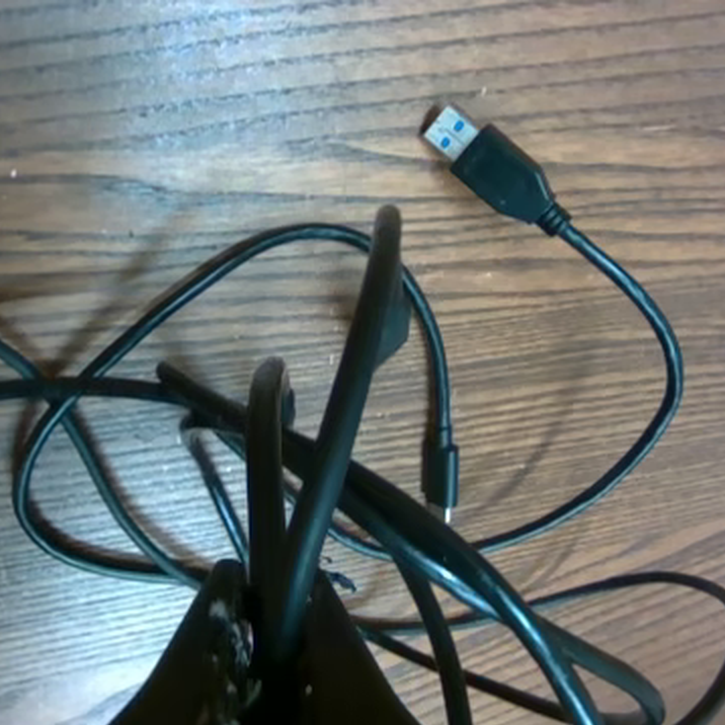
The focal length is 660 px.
**What's the distance to the small connector at pixel <495, 169> from the camera position?**
Maybe 19.4 cm.

**how long is the small connector at pixel <495, 169> actually, not in the image**
My estimate is 5.5 cm.

